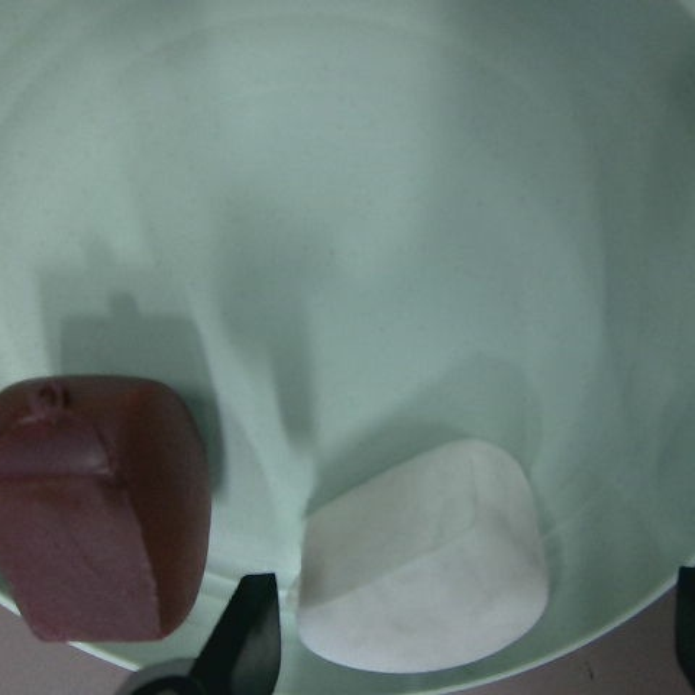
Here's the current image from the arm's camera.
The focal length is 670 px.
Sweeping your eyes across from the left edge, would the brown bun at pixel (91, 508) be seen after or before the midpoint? before
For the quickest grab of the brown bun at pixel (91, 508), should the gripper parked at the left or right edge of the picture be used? left
